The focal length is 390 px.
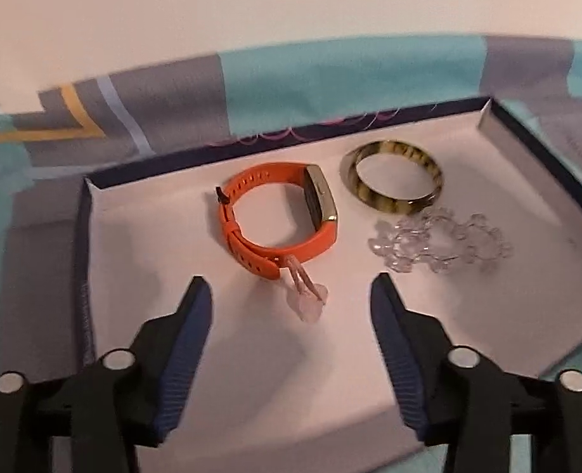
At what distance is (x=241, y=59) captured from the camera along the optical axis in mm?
265

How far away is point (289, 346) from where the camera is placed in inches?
6.91

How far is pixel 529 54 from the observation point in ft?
1.09

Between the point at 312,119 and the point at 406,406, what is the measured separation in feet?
0.86

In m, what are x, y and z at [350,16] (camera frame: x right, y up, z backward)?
(0.049, 0.175, -0.274)

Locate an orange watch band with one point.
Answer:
[273, 214]

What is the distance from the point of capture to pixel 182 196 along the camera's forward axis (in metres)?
0.23

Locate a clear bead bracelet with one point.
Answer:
[438,246]

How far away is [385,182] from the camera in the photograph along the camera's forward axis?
24.1cm

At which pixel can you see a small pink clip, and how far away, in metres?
(308, 290), 0.184 metres

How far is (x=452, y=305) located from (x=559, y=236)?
10.4 cm

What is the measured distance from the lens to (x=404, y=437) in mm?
148

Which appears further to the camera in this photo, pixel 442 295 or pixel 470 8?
pixel 470 8

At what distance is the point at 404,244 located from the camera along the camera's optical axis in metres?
0.21

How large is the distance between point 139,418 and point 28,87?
0.913 feet

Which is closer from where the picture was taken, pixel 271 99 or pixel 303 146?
pixel 303 146

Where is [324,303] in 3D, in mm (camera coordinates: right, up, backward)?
(17, -33, -189)

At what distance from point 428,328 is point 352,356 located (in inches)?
3.45

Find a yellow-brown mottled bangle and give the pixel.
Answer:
(394, 176)

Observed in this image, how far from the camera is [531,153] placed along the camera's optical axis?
0.24m

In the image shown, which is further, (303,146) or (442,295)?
(303,146)
